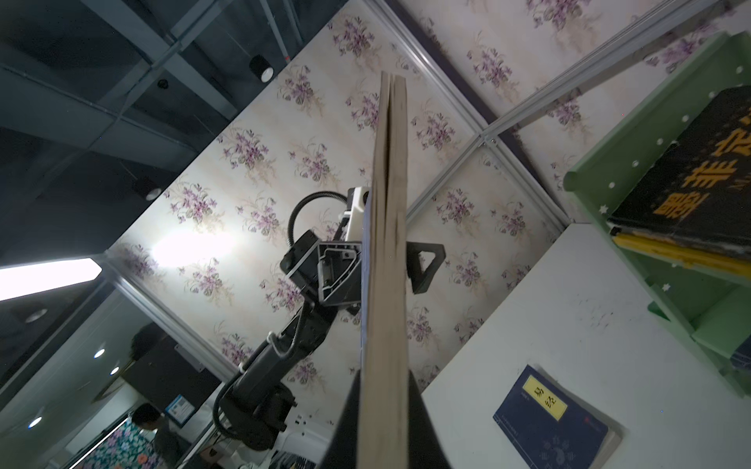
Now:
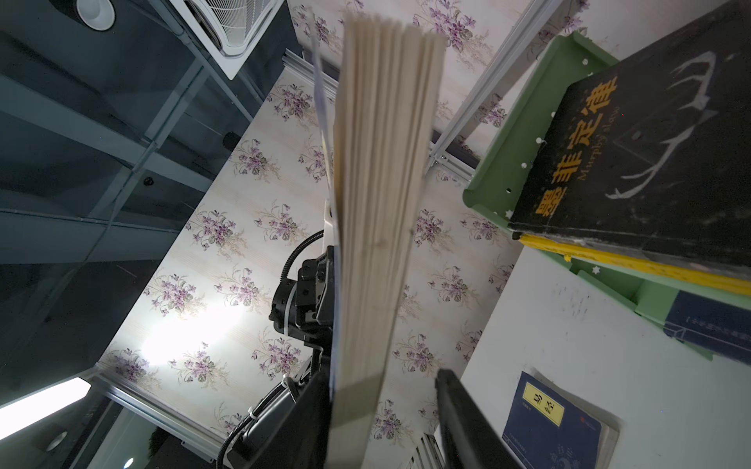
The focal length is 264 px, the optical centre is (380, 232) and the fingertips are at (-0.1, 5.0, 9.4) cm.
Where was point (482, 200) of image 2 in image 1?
[584, 187]
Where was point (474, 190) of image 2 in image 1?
[580, 174]
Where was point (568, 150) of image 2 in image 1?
[713, 156]
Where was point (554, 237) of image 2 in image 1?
[685, 240]
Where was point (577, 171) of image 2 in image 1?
[728, 180]
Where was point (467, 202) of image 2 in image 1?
[567, 185]
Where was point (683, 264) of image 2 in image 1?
out of view
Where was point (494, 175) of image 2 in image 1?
[605, 164]
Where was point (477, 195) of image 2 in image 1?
[580, 180]
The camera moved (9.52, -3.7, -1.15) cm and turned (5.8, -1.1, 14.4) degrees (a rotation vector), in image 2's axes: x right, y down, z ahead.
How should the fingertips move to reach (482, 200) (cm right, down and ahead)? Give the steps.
In image 1: (584, 187)
Lens distortion: small
Corrected for the turn = (584, 187) rotated by (-5.8, 1.1, -14.4) degrees = (573, 164)
Disparity in x = 573 − 482 = 91 px
Pixels from centre = 573 − 380 = 193 px
Depth = (focal length × move right − pixels from centre × move ahead) ÷ disparity = (264 × 9.52 − 193 × (-1.15)) ÷ 91 = (2513.28 − (-221.95)) ÷ 91 = 2735.23 ÷ 91 = 30.1 cm
Right of the camera ≈ 11.6 cm
Down from the camera ≈ -3.4 cm
Offset = (right, down, depth) − fingertips = (11.6, -3.4, 30.1) − (-0.1, 5.0, 9.4) = (11.7, -8.4, 20.7) cm
Is that point where the fingertips would close? no
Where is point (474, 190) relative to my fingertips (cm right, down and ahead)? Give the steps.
In image 1: (580, 174)
Lens distortion: small
Corrected for the turn = (580, 174) rotated by (-5.8, 1.1, -14.4) degrees = (565, 153)
Disparity in x = 565 − 474 = 91 px
Pixels from centre = 565 − 380 = 185 px
Depth = (focal length × move right − pixels from centre × move ahead) ÷ disparity = (264 × 9.52 − 185 × (-1.15)) ÷ 91 = (2513.28 − (-212.75)) ÷ 91 = 2726.03 ÷ 91 = 30.0 cm
Right of the camera ≈ 10.6 cm
Down from the camera ≈ -4.5 cm
Offset = (right, down, depth) − fingertips = (10.6, -4.5, 30.0) − (-0.1, 5.0, 9.4) = (10.7, -9.5, 20.6) cm
Is that point where the fingertips would close? no
